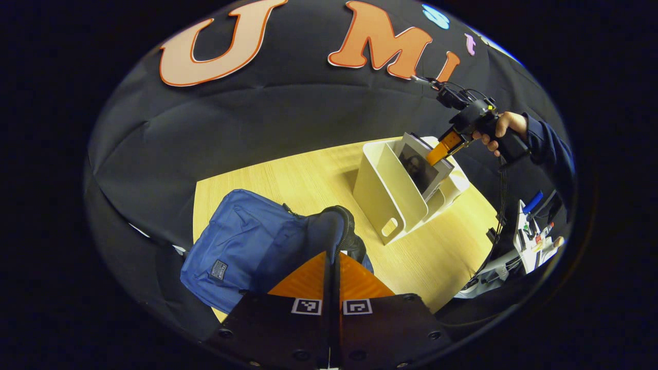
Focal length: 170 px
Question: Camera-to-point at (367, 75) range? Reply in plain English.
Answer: It's 37.0 cm away.

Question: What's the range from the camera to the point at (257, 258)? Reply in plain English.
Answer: 27.4 cm from the camera.

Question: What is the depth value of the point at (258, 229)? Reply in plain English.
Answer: Roughly 30.9 cm from the viewpoint.

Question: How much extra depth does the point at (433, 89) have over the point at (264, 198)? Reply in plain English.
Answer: Close to 13.2 cm.

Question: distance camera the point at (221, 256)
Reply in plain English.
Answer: Looks like 24.7 cm.

